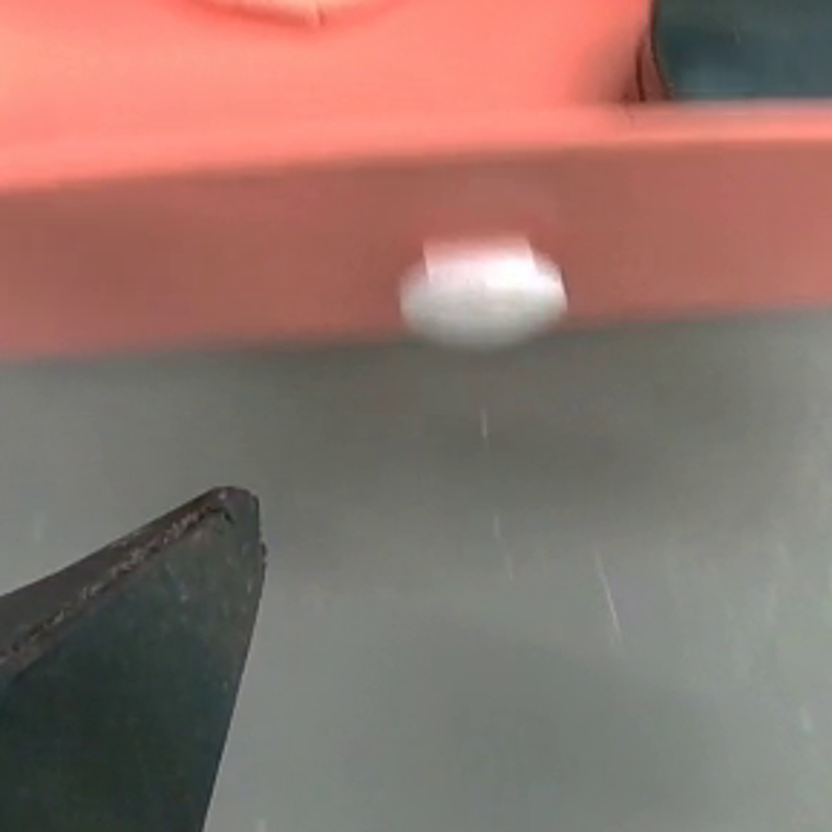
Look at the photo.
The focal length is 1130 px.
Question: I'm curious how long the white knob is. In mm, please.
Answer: Around 21 mm.

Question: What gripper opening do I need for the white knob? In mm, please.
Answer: Around 14 mm.

